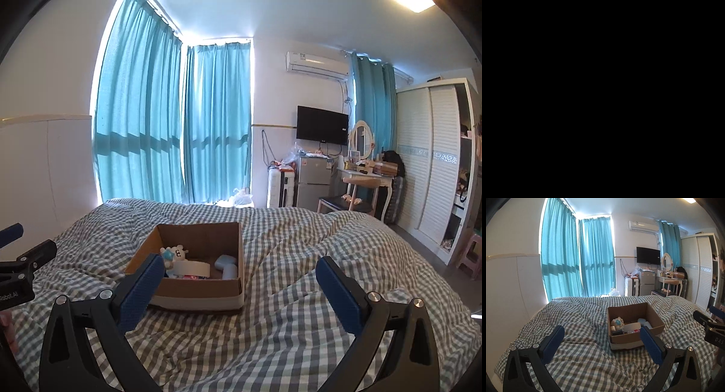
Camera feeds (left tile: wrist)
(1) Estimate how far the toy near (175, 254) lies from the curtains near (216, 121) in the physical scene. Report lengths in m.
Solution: ~2.258 m
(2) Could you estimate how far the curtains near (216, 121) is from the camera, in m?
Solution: Roughly 2.318 m.
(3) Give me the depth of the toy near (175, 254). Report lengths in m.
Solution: About 0.418 m.
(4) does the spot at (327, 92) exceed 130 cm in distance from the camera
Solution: Yes
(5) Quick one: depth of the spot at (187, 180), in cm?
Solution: 250.4 cm from the camera.
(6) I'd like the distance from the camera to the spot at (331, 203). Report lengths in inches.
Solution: Estimated at 63.9 in.
